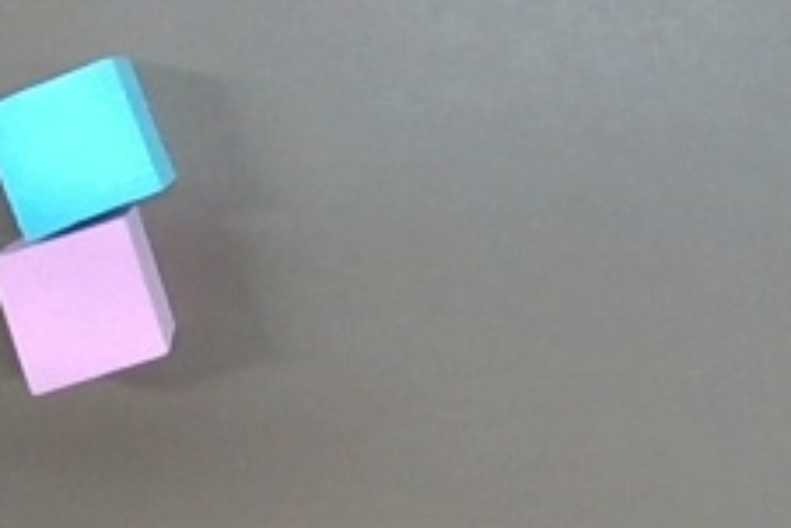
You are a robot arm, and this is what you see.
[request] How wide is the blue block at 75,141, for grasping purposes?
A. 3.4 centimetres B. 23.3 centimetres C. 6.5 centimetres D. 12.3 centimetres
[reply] C
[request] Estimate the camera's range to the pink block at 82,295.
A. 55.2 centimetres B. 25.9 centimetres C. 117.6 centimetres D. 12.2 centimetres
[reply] A
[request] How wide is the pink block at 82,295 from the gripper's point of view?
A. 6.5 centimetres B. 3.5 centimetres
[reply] A
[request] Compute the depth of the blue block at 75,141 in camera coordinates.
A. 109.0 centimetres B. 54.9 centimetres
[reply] B
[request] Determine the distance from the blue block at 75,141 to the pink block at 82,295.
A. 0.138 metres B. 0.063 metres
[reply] B
